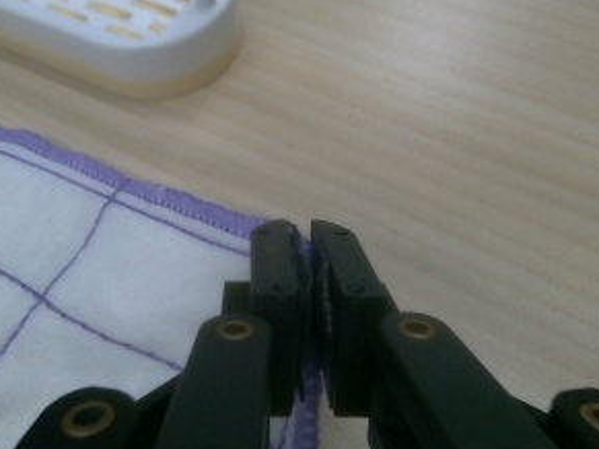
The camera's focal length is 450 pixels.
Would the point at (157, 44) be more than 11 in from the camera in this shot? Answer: no
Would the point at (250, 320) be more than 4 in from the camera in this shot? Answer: no
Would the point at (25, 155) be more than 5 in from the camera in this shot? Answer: yes
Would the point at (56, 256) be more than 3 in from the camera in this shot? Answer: yes
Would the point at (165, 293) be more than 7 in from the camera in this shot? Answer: no
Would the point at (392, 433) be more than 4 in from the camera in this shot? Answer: no
